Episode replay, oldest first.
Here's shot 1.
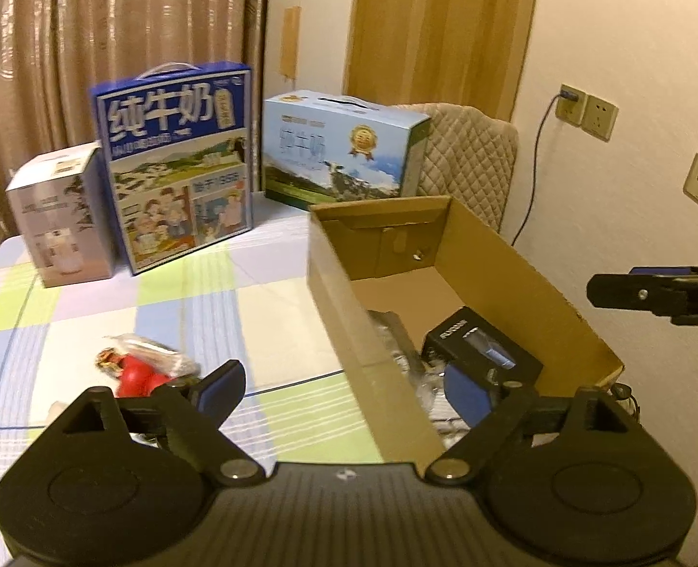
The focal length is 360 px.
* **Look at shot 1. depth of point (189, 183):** 0.471 m.
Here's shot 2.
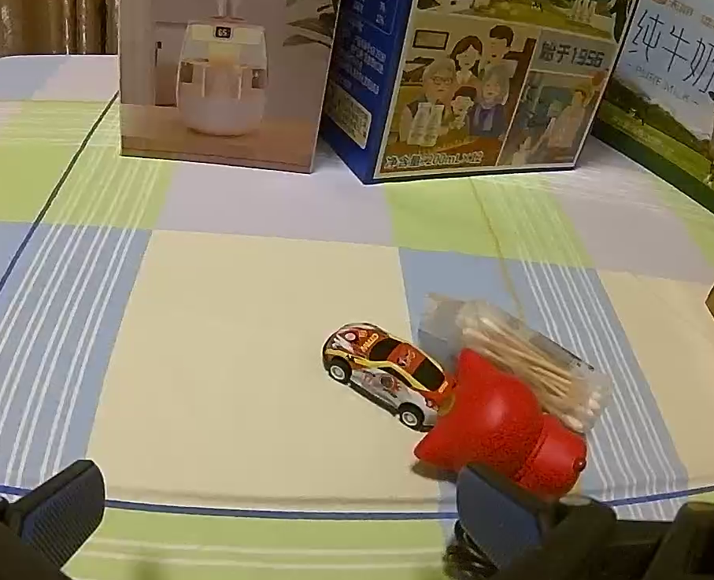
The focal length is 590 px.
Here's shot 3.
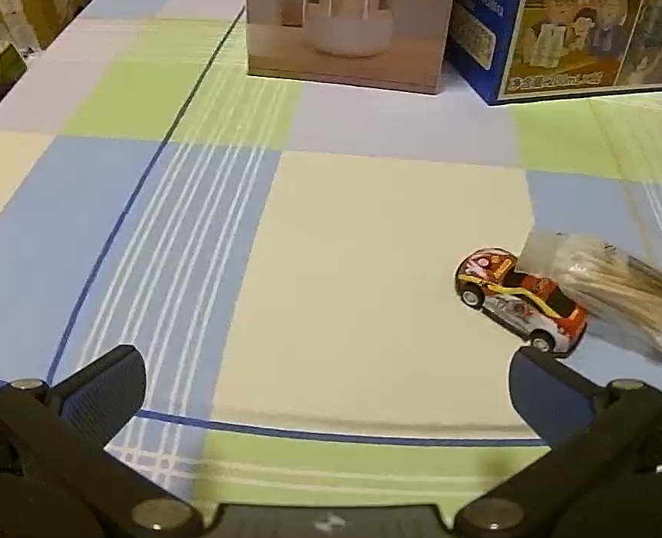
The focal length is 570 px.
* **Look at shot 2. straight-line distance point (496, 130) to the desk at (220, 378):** 0.286 m.
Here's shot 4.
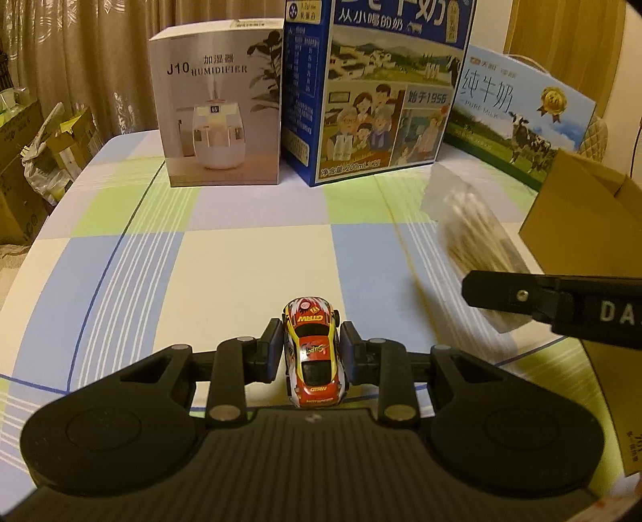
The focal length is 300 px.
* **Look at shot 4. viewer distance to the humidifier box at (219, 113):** 0.271 m.
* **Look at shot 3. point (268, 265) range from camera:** 0.269 m.
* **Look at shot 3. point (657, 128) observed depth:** 0.370 m.
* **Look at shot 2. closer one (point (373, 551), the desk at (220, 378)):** Point (373, 551).
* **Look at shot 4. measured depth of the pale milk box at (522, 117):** 0.367 m.
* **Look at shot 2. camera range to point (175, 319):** 0.278 m.
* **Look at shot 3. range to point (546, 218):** 0.299 m.
